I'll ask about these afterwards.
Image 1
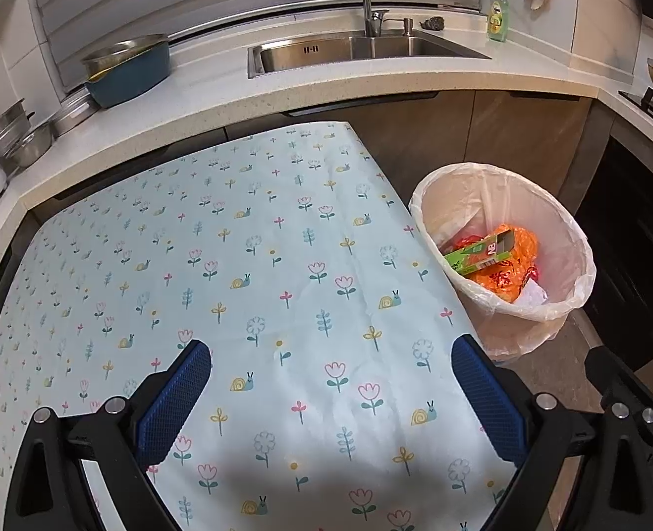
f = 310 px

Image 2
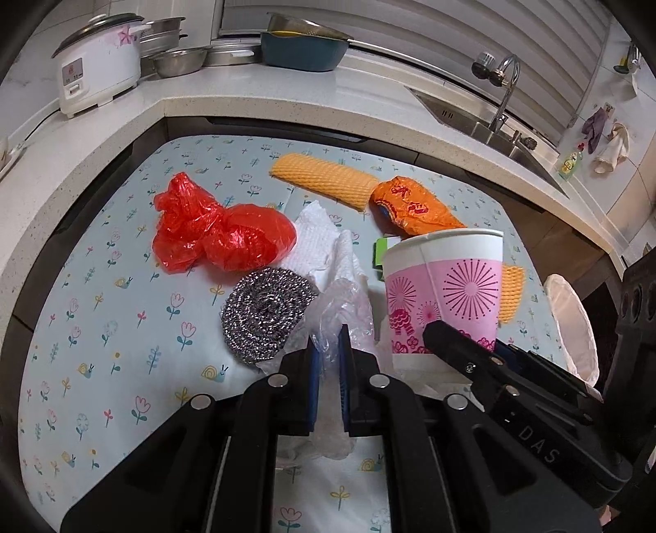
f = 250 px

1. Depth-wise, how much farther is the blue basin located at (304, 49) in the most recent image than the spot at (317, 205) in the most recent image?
19.9 cm
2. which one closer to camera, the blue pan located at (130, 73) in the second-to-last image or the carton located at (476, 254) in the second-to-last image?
the carton
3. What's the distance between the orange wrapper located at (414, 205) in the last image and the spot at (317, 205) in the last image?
11.4 cm
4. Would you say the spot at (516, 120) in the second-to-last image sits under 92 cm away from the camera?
yes
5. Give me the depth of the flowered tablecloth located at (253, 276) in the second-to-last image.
28.4 cm
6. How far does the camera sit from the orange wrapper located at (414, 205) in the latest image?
28.1 cm
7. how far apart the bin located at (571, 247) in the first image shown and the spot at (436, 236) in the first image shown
21.7 cm
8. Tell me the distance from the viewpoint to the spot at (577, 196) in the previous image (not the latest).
77.0 cm
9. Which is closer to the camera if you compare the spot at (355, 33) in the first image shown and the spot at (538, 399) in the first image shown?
the spot at (538, 399) in the first image shown
